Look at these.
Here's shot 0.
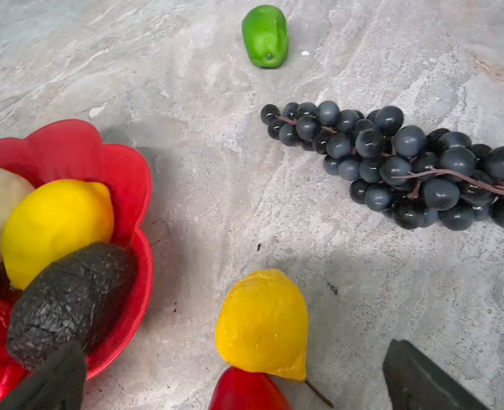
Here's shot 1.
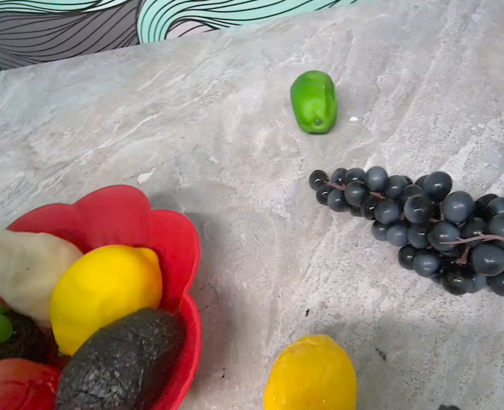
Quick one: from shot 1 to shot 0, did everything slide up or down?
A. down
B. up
B.
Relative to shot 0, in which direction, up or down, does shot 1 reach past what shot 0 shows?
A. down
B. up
B.
